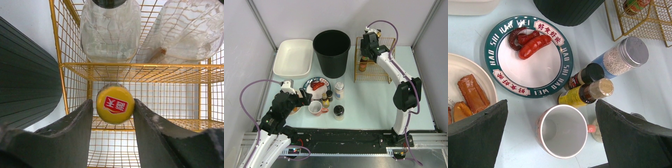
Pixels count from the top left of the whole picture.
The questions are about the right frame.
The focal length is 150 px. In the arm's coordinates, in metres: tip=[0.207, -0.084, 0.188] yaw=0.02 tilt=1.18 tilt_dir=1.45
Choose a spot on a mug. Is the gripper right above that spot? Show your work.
Mug: pixel (562, 131)
Going straight down, the gripper lands at: (524, 116)
Gap right in the image ≈ 0.073 m
Gap up in the image ≈ -0.029 m
Image right, in the arm's axes = (cos(yaw), sin(yaw)) = (cos(0.02), sin(0.02)) = (1.000, 0.020)
Image up, in the arm's axes = (-sin(yaw), cos(yaw)) = (-0.020, 1.000)
Move = gap right × image right + gap up × image up = 0.073 × (1.000, 0.020) + (-0.029) × (-0.020, 1.000) = (0.074, -0.028) m
New position = tip + move = (0.207, -0.084) + (0.074, -0.028) = (0.281, -0.112) m
Length of the move = √(0.074² + (-0.028)²) = 0.079 m
Lined up (within 0.02 m)? 0.079 ≥ 0.02, so no
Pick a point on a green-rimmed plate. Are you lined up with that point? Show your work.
Green-rimmed plate: pixel (491, 49)
Going straight down, the gripper lands at: (524, 116)
Gap right in the image ≈ -0.079 m
Gap up in the image ≈ 0.137 m
Image right, in the arm's axes = (cos(yaw), sin(yaw)) = (cos(0.02), sin(0.02)) = (1.000, 0.020)
Image up, in the arm's axes = (-sin(yaw), cos(yaw)) = (-0.020, 1.000)
Move = gap right × image right + gap up × image up = -0.079 × (1.000, 0.020) + 0.137 × (-0.020, 1.000) = (-0.082, 0.135) m
New position = tip + move = (0.207, -0.084) + (-0.082, 0.135) = (0.125, 0.051) m
Length of the move = √((-0.082)² + 0.135²) = 0.158 m
Lined up (within 0.02 m)? 0.158 ≥ 0.02, so no
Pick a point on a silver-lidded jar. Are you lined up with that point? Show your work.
Silver-lidded jar: pixel (624, 56)
Going straight down, the gripper lands at: (524, 116)
Gap right in the image ≈ 0.151 m
Gap up in the image ≈ 0.100 m
Image right, in the arm's axes = (cos(yaw), sin(yaw)) = (cos(0.02), sin(0.02)) = (1.000, 0.020)
Image up, in the arm's axes = (-sin(yaw), cos(yaw)) = (-0.020, 1.000)
Move = gap right × image right + gap up × image up = 0.151 × (1.000, 0.020) + 0.100 × (-0.020, 1.000) = (0.149, 0.103) m
New position = tip + move = (0.207, -0.084) + (0.149, 0.103) = (0.356, 0.019) m
Length of the move = √(0.149² + 0.103²) = 0.181 m
Lined up (within 0.02 m)? 0.181 ≥ 0.02, so no
